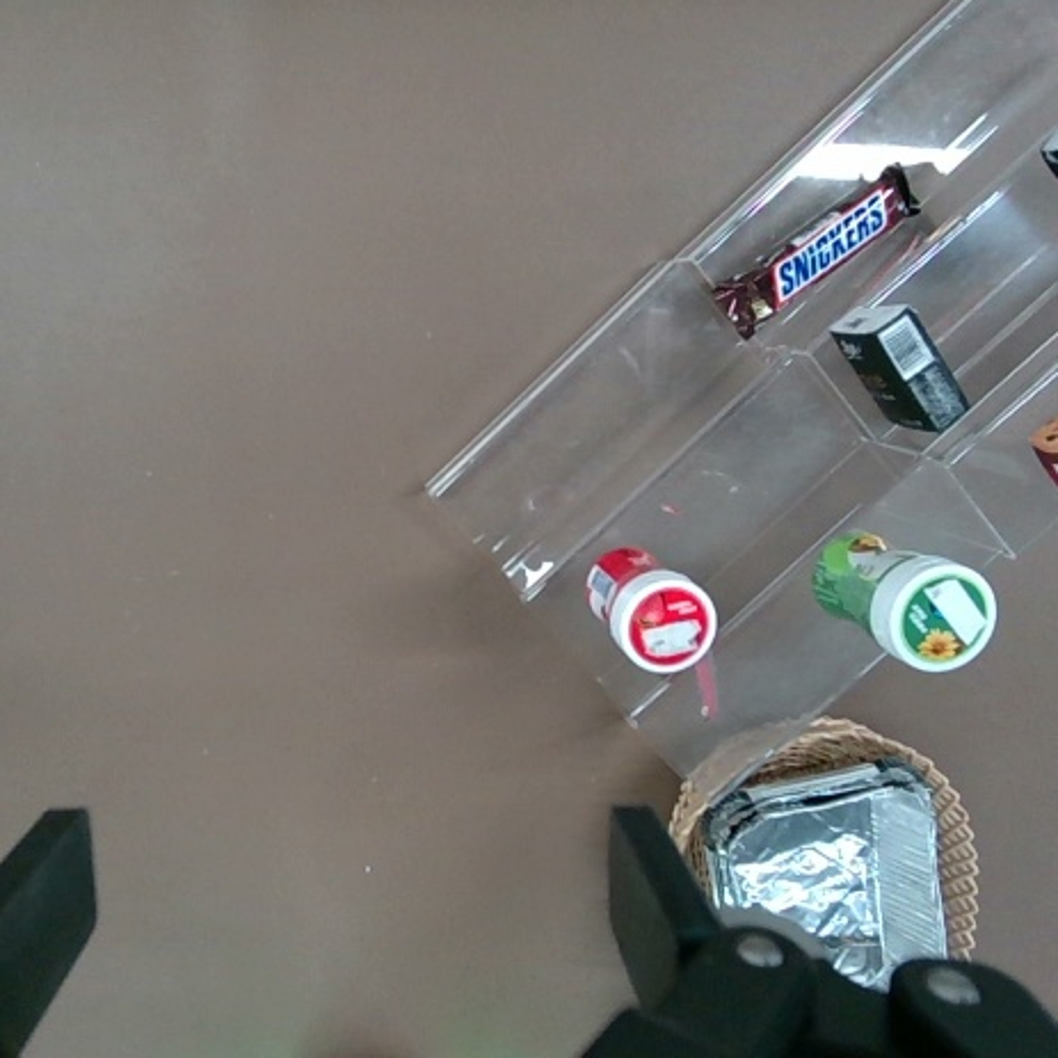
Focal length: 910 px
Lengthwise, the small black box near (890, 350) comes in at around 7.7 centimeters.
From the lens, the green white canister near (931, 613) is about 41.8 centimeters away.
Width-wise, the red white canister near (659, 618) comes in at 4.5 centimeters.
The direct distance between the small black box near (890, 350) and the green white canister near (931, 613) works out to 14.2 centimeters.
